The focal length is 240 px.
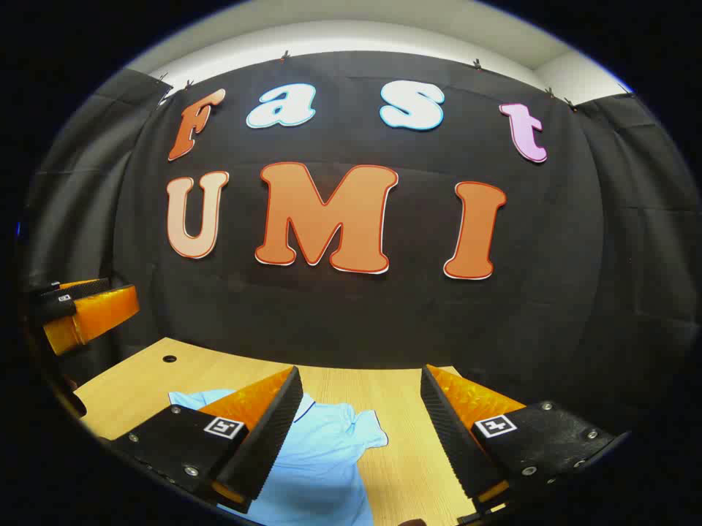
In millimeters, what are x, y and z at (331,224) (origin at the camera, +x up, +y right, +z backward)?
(107, -48, -566)

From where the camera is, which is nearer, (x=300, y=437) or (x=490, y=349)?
(x=300, y=437)

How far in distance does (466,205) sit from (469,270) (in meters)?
0.194

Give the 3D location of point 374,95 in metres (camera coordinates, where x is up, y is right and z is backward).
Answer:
(0.555, 0.061, -0.512)

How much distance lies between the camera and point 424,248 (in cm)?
56.6

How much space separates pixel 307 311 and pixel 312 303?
0.032 m

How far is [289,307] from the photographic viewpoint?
2.032 feet

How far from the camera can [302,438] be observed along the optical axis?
0.320m

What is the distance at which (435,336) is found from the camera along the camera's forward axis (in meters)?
0.617

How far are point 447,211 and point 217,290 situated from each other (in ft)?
2.271

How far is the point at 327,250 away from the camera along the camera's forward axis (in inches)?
22.85

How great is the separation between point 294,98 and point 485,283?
836 mm

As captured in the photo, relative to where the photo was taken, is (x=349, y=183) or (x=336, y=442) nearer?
(x=336, y=442)

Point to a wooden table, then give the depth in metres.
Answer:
(393, 408), 0.452 metres

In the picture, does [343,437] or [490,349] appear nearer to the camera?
[343,437]

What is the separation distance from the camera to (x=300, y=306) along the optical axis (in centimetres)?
61.6

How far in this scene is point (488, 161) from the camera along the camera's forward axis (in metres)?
0.515

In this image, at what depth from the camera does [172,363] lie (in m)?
0.508
